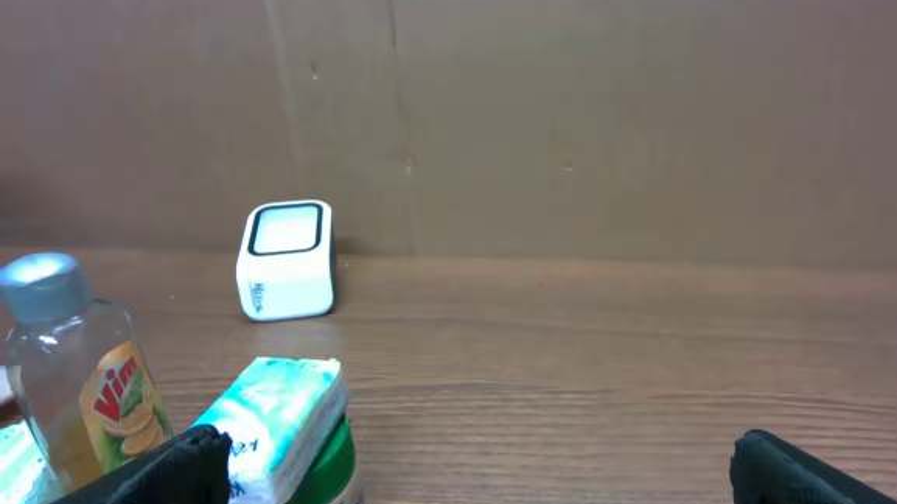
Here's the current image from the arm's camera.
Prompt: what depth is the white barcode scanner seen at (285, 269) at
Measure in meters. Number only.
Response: 0.49

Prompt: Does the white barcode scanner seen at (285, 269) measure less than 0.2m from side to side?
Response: yes

